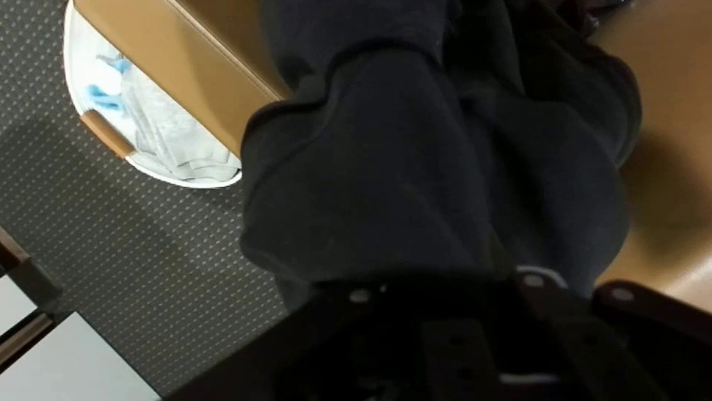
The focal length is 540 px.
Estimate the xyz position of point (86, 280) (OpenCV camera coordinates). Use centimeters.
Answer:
(-80.7, 24.0, 161.9)

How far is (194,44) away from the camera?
0.630m

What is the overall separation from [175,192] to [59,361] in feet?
2.095

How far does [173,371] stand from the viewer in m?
1.698

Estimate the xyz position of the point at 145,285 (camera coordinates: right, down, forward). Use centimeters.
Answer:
(-62.2, 25.1, 159.4)

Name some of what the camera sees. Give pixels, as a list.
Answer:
- white bin [151, 114]
- jersey [386, 165]

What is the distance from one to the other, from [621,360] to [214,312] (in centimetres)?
159.7

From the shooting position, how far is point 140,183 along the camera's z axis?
4.744ft

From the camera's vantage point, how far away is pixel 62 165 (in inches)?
56.85

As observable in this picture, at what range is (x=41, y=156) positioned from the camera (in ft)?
4.679

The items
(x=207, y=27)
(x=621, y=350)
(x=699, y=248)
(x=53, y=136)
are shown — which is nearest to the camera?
(x=621, y=350)

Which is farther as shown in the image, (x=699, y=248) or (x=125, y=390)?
(x=125, y=390)

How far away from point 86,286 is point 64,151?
44.5 centimetres

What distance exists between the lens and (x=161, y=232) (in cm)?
151.0

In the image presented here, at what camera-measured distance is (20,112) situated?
4.357ft

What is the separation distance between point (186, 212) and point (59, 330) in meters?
0.581

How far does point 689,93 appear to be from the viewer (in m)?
0.542
